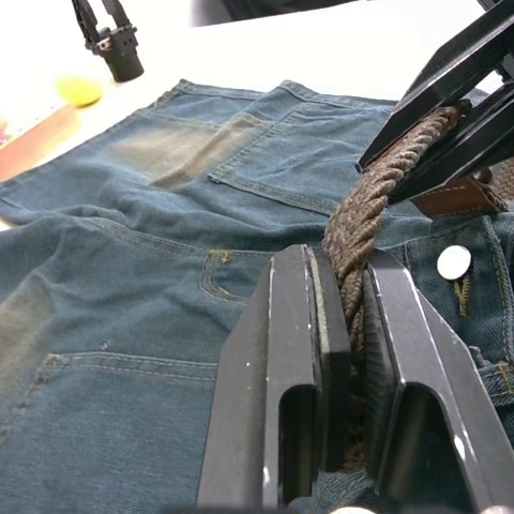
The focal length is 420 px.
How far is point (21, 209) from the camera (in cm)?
38.3
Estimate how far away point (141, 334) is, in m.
0.244
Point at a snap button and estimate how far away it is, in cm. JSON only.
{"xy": [455, 257], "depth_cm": 20.9}
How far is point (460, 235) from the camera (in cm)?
21.4
